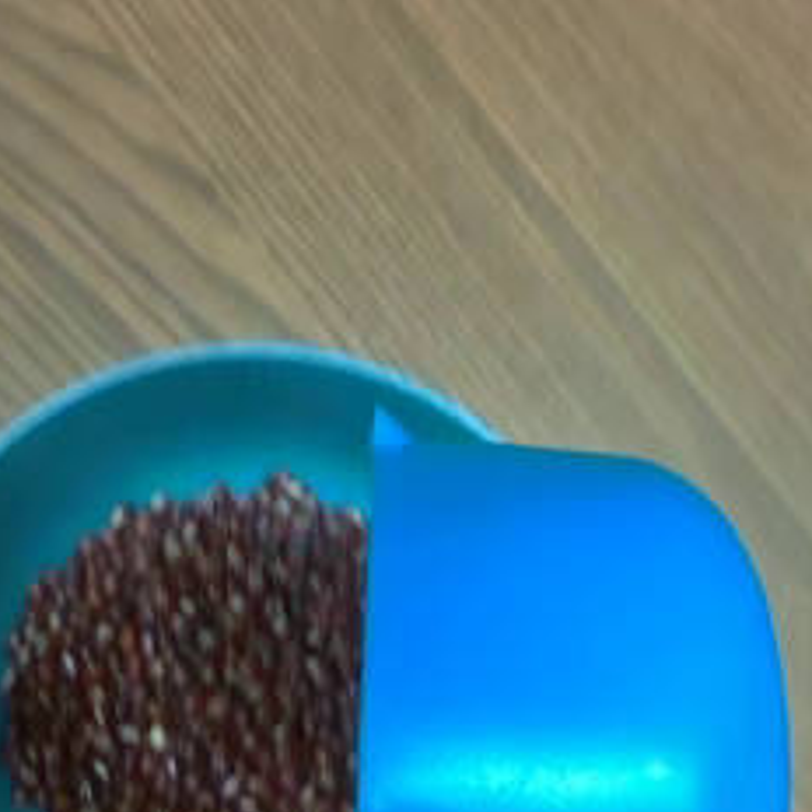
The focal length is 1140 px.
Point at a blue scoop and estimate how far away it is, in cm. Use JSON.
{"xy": [579, 743], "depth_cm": 9.7}
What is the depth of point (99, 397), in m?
0.254
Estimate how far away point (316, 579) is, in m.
0.306
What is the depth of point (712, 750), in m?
0.099
